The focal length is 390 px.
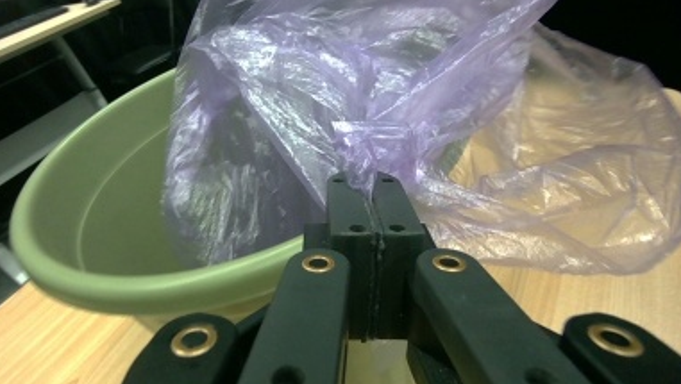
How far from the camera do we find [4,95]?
5.439ft

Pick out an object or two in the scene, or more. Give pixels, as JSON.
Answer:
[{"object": "bag", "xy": [361, 83]}]

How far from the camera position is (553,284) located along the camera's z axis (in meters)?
0.301

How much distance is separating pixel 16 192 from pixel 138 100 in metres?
2.075

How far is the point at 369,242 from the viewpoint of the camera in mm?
83

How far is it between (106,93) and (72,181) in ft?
6.857

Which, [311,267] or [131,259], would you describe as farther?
[131,259]

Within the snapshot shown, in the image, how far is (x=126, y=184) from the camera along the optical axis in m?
0.238

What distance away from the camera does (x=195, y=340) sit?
0.060m

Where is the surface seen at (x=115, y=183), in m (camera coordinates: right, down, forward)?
(-0.137, -0.005, 0.231)

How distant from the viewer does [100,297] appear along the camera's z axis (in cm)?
11.5

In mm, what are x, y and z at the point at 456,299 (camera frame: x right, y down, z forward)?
(19, 18, 64)

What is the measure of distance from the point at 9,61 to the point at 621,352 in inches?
88.62

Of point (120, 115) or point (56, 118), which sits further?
point (56, 118)

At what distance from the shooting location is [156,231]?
249 mm

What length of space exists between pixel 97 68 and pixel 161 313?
7.377 ft

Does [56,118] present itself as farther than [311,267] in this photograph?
Yes

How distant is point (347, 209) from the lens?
94mm
